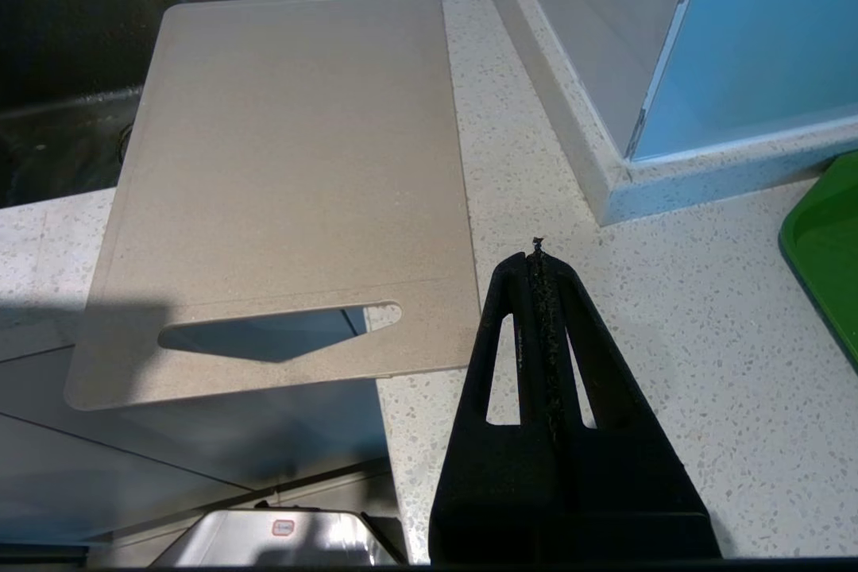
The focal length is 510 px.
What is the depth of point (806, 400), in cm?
29.2
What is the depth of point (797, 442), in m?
0.28
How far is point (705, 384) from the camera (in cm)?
29.7
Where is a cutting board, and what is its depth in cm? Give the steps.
Pixel: (291, 175)
Opposite edges: (111, 211), (462, 171)
Size in the image = √((462 - 111)² + (211 - 171)²) = 353 px
Physical size ≈ 25.0 cm
Depth = focal length × physical size / size in the image = 510 × 25.0 / 353 = 36.1 cm
